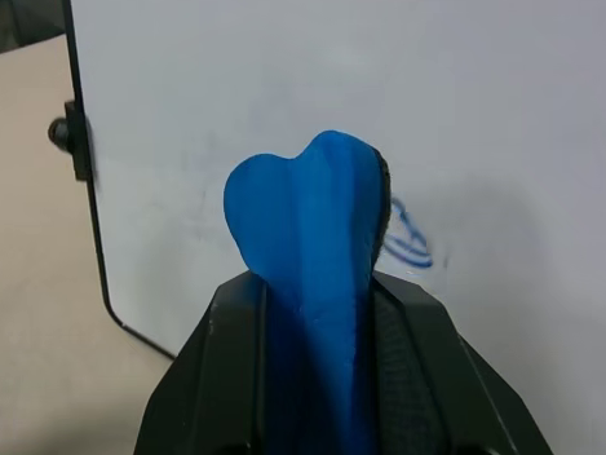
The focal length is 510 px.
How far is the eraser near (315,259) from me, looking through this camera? 8.5cm
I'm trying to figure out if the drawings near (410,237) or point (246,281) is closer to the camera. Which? point (246,281)
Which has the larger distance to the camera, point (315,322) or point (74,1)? point (74,1)
